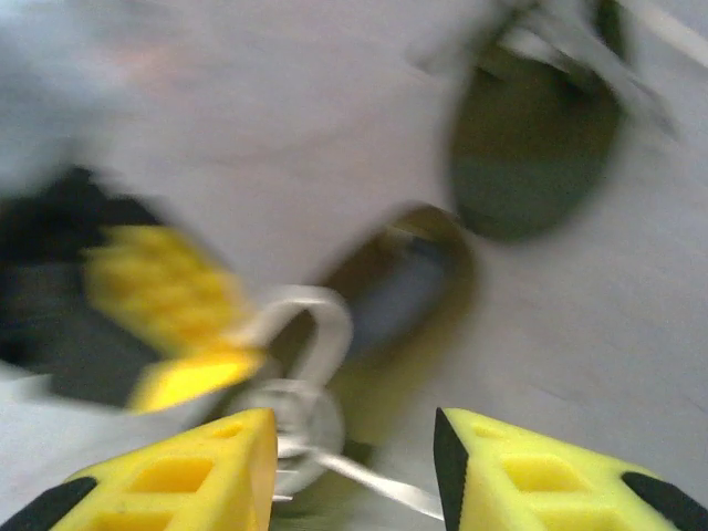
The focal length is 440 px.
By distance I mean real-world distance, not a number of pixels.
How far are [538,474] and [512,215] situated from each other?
0.581 ft

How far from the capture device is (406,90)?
340mm

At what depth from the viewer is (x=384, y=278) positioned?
0.229 meters

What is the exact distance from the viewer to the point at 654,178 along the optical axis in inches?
9.74

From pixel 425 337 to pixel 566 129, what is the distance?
141 millimetres

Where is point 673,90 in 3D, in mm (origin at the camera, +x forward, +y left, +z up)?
(267, -201, 110)

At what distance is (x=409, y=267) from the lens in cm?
22.7

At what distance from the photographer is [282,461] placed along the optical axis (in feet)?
0.534

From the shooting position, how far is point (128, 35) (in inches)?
21.00

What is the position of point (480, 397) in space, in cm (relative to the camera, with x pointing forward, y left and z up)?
(22.7, -6.9, -6.9)

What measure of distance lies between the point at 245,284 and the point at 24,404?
0.641ft

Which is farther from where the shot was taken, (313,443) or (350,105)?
(350,105)

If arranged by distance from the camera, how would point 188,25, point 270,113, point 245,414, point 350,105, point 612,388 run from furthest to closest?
point 188,25 → point 270,113 → point 350,105 → point 612,388 → point 245,414

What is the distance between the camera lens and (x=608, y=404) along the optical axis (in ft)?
0.681

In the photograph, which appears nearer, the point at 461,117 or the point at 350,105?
the point at 461,117

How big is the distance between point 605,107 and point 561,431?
17.4 cm

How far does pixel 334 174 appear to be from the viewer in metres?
0.326
